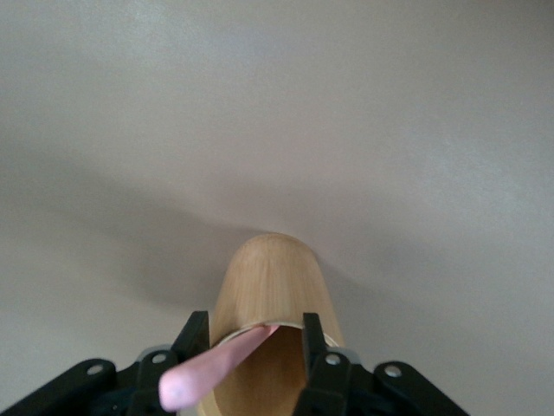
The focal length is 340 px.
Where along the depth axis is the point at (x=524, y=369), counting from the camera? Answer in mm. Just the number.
320
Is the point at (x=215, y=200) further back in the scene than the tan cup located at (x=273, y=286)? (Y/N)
Y
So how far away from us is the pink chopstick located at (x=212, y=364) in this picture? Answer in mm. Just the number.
120
